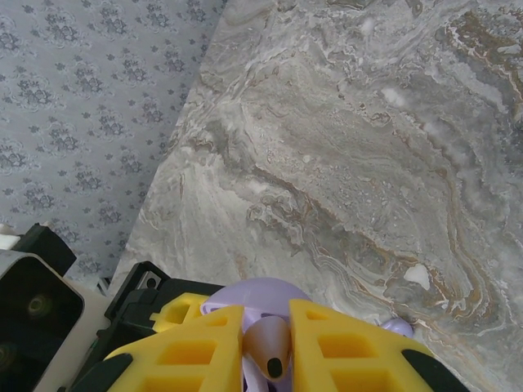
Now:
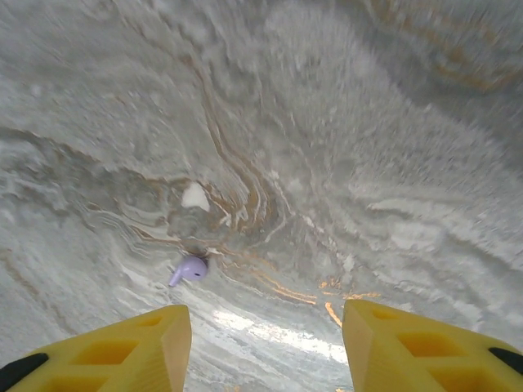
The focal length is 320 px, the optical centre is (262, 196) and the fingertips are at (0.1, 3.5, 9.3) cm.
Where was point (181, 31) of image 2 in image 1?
[443, 151]
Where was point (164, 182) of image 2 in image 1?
[393, 255]
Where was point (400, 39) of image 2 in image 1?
out of view
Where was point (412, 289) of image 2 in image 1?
out of view
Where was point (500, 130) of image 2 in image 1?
out of view
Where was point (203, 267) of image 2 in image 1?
[410, 333]
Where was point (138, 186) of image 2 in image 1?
[368, 250]
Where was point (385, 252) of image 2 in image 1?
out of view
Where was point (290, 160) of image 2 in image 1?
[521, 278]
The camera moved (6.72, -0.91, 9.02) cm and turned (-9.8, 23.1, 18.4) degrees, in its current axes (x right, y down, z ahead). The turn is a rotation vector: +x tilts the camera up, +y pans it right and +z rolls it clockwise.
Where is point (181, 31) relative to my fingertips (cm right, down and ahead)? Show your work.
In image 1: (443, 151)
Lens distortion: small
Corrected for the turn = (443, 151) rotated by (9.8, -23.1, -18.4) degrees = (275, 70)
Shift in x = 275 - 181 = 94 px
Pixels from centre = 275 - 262 = 13 px
Depth = (focal length * move right - pixels from centre * move ahead) / shift = (320 * 6.72 - 13 * 9.02) / 94 = (2150.4 - 117.26) / 94 = 2033.14 / 94 = 21.6 cm
Right of the camera ≈ -5.5 cm
Down from the camera ≈ -11.3 cm
From the fingertips = (right, down, depth) - fingertips = (-5.5, -11.3, 21.6) - (0.1, 3.5, 9.3) = (-5.6, -14.8, 12.3) cm
If I closed now, would that point be between the fingertips? no
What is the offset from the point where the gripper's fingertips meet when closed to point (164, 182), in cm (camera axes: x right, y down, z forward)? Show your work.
In image 1: (393, 255)
Lens distortion: small
Corrected for the turn = (393, 255) rotated by (9.8, -23.1, -18.4) degrees = (261, 177)
Shift in x = 261 - 164 = 97 px
Pixels from centre = 261 - 262 = -1 px
Depth = (focal length * move right - pixels from centre * move ahead) / shift = (320 * 6.72 - (-1) * 9.02) / 97 = (2150.4 - (-9.02)) / 97 = 2159.42 / 97 = 22.3 cm
Right of the camera = (x - centre x) * depth / focal length = (164 - 262) * 22.3 / 320 = -6.8 cm
Down from the camera = (y - centre y) * depth / focal length = (182 - 196) * 22.3 / 320 = -1.0 cm
From the fingertips = (right, down, depth) - fingertips = (-6.8, -1.0, 22.3) - (0.1, 3.5, 9.3) = (-6.9, -4.5, 13.0) cm
If I closed now, would that point be between the fingertips? no
